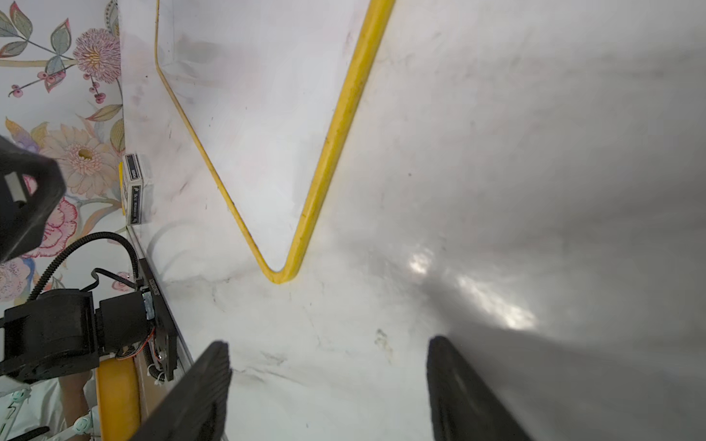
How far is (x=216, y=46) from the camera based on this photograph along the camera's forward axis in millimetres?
194

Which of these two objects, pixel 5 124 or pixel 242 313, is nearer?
pixel 242 313

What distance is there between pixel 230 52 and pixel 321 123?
9.8 cm

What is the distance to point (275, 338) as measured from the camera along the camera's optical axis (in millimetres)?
184

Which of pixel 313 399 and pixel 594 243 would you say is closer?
pixel 594 243

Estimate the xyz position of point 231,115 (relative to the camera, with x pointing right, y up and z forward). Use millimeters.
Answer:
(-76, 61, 190)

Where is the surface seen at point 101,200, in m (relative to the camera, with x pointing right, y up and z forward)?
(-0.519, 0.038, 0.628)

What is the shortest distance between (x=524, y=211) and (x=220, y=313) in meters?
0.229

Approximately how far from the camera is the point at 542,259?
0.079 metres

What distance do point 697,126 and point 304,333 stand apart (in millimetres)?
145

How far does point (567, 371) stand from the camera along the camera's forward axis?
8.0 cm

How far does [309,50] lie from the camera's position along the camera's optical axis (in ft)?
0.410

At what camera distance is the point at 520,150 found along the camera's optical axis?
77 millimetres

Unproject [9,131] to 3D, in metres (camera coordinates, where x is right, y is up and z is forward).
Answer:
(-0.599, 0.143, 0.505)

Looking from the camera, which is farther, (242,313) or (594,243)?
(242,313)

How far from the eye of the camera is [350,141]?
11.6cm

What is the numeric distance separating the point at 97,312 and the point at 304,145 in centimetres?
42.8

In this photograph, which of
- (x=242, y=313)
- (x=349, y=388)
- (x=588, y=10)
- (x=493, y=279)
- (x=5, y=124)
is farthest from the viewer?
(x=5, y=124)

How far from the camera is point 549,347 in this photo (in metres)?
0.081

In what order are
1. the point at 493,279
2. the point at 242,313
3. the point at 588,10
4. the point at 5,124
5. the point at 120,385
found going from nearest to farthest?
1. the point at 588,10
2. the point at 493,279
3. the point at 242,313
4. the point at 5,124
5. the point at 120,385

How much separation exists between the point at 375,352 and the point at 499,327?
0.165 feet

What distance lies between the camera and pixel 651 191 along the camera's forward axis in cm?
6.3

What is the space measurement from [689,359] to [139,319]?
19.83 inches
